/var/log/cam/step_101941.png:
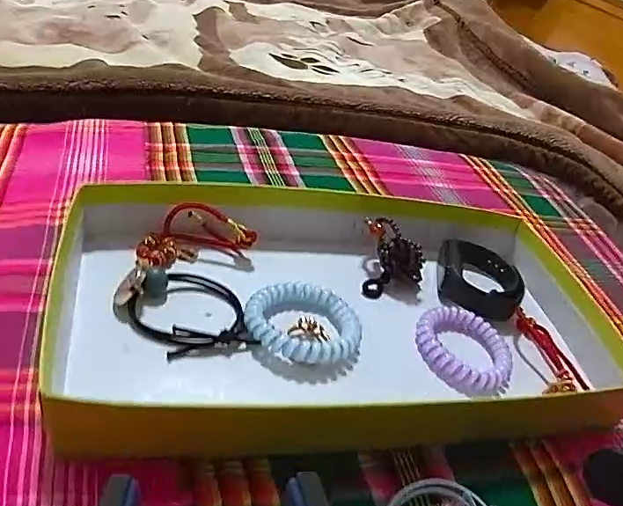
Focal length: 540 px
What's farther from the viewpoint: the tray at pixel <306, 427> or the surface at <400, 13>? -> the surface at <400, 13>
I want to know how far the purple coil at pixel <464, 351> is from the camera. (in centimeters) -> 26.5 centimetres
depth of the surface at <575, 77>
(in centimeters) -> 106.6 centimetres
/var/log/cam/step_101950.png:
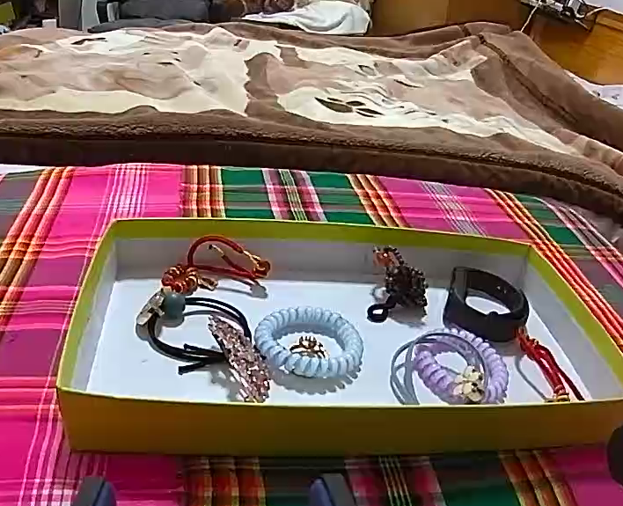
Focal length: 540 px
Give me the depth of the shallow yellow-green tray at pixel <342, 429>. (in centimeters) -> 20.4 centimetres
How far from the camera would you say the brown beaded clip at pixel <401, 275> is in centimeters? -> 30.7 centimetres
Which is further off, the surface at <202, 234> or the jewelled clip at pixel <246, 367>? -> the surface at <202, 234>
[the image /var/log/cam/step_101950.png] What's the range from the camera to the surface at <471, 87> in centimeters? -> 146.6 centimetres
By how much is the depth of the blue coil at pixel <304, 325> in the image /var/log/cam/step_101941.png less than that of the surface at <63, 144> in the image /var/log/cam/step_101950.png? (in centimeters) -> 31.4 centimetres
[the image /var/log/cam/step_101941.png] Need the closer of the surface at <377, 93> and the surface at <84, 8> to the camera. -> the surface at <377, 93>
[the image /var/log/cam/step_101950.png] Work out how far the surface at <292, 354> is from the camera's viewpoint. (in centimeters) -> 24.7 centimetres
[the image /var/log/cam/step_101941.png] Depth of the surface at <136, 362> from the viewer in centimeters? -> 20.9 centimetres
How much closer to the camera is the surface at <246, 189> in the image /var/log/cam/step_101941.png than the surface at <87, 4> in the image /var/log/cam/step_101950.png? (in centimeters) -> 203.8 centimetres
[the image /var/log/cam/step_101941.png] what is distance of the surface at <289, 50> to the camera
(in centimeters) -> 104.3 centimetres
